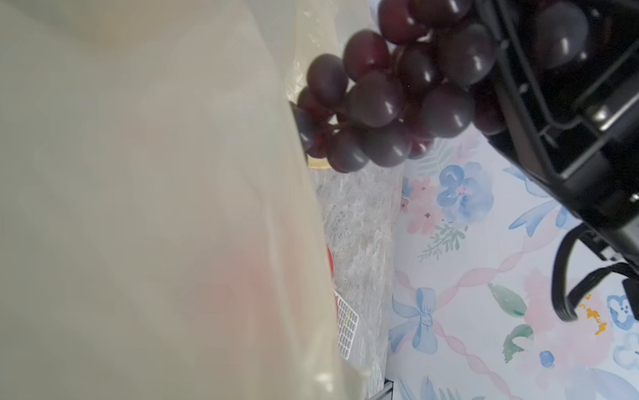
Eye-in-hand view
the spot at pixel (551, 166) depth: 11.1 centimeters
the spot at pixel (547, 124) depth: 11.1 centimeters
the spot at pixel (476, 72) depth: 10.8 centimeters
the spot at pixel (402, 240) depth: 86.9 centimeters
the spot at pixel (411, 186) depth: 88.5 centimeters
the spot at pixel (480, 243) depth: 76.4 centimeters
